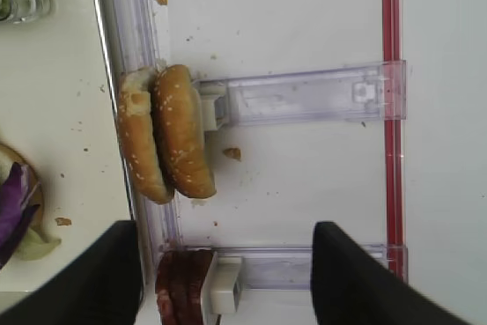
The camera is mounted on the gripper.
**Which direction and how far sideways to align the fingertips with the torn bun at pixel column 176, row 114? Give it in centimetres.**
Left: 2.6 cm

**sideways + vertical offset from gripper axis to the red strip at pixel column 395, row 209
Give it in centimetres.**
Right: 11.9 cm, down: 8.4 cm

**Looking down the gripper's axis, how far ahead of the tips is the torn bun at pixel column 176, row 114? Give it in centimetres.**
12.2 cm

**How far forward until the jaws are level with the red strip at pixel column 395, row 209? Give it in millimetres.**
162 mm

